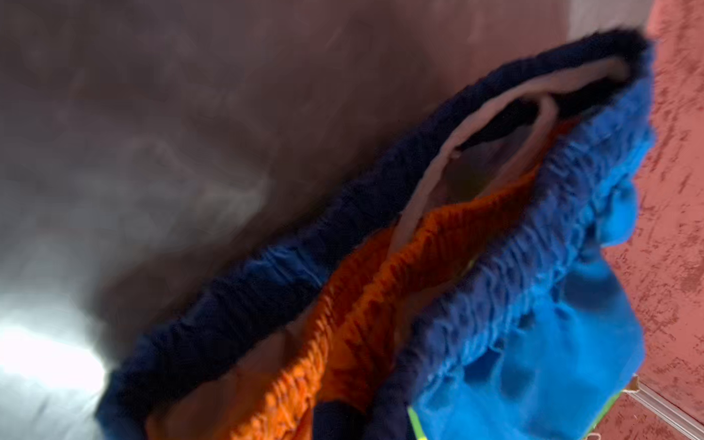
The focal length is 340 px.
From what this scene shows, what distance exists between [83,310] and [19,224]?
0.079 ft

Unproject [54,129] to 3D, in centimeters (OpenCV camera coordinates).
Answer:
(-5.5, -1.6, 6.6)

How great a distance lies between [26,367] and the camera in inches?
3.24

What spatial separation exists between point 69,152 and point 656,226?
1.923ft

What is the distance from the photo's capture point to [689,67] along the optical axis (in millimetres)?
282

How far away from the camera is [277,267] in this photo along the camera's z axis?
0.345 feet

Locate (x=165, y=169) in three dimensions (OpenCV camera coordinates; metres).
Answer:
(-0.043, -0.011, 0.081)

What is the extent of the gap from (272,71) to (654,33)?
375 mm

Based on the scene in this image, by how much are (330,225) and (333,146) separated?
0.92 inches

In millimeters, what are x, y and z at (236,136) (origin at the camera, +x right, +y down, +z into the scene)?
(-29, -20, 88)

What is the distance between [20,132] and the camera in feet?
0.207

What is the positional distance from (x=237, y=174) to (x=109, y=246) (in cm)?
3.2

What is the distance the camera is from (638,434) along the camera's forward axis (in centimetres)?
78.2

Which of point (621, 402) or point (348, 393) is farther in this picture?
point (621, 402)

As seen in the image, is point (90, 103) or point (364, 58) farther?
point (364, 58)

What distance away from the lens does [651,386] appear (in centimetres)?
77.8

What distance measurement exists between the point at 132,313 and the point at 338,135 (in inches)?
2.86

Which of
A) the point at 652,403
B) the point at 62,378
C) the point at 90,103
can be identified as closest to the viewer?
the point at 90,103

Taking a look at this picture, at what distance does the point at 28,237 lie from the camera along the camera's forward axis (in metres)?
0.071

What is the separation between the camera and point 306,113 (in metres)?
0.097

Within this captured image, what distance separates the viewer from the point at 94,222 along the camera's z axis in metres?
0.077

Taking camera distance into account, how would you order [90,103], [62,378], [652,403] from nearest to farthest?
[90,103] < [62,378] < [652,403]

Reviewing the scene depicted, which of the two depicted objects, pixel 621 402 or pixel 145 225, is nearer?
pixel 145 225
